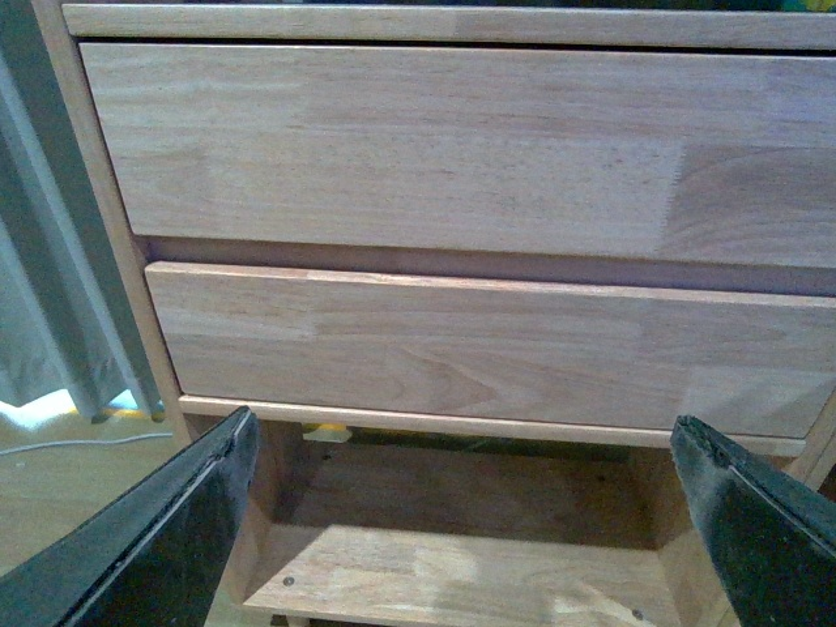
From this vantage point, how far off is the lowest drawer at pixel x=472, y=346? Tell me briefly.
41.6 cm.
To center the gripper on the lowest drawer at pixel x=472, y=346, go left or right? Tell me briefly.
Right.
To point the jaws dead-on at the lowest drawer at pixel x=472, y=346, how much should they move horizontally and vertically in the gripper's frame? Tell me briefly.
Shift 3.5 cm right and 15.7 cm down.
